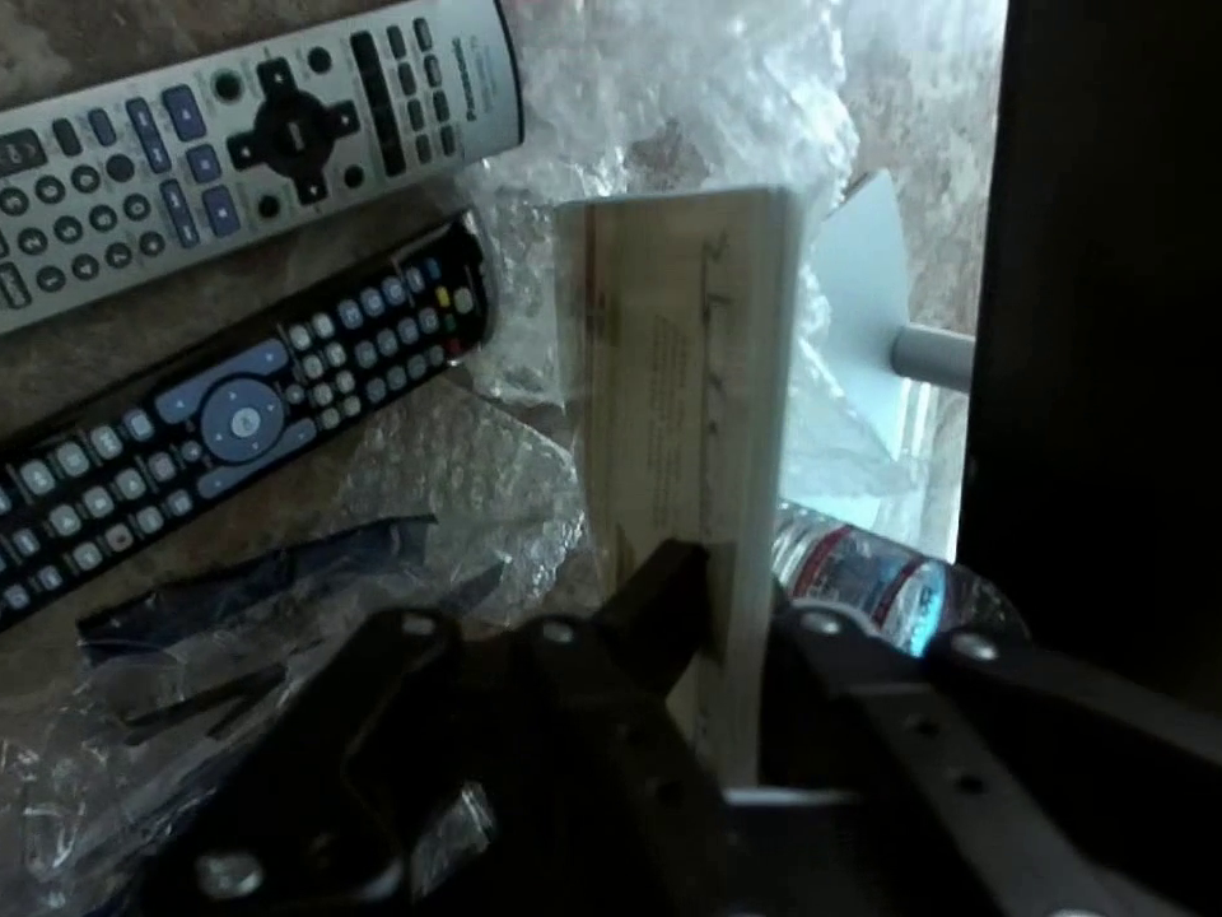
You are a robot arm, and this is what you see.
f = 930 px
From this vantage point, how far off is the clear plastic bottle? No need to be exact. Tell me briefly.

Somewhere near 0.36 meters.

